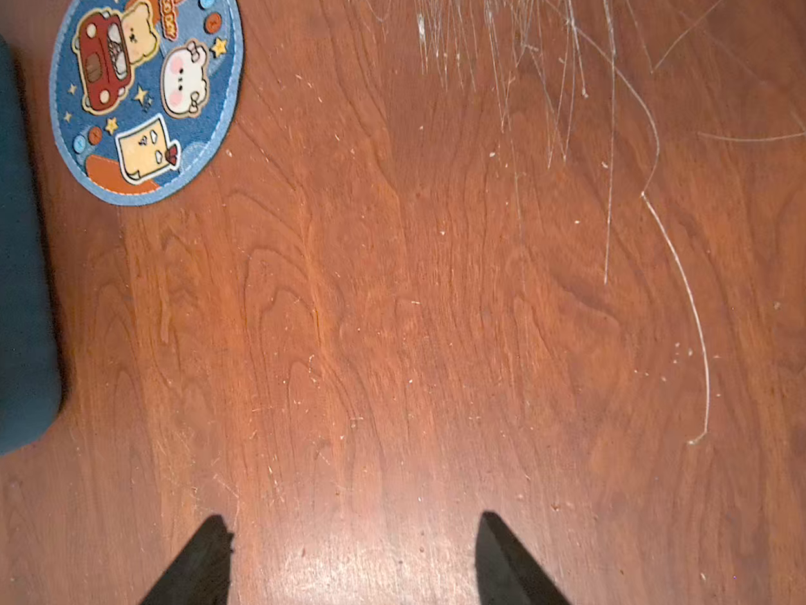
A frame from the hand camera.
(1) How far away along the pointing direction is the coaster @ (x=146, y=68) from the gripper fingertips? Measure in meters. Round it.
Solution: Roughly 0.28 m.
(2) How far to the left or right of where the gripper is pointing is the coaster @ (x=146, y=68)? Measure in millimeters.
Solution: 155 mm to the left.
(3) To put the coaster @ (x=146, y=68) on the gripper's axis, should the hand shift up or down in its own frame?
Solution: Up.
